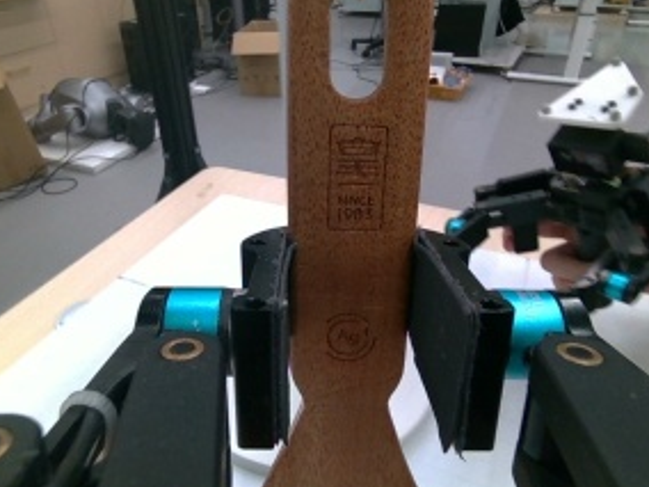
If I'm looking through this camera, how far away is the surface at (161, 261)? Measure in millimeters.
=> It's roughly 530mm from the lens.
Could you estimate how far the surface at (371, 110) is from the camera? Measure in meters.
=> Maybe 0.091m.
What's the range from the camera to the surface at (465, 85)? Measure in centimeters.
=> Approximately 284.7cm.
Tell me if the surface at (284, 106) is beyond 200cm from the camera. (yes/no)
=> yes
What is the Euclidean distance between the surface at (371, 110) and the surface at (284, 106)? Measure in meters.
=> ~2.778m
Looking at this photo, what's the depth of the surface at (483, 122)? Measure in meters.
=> Somewhere near 2.485m.
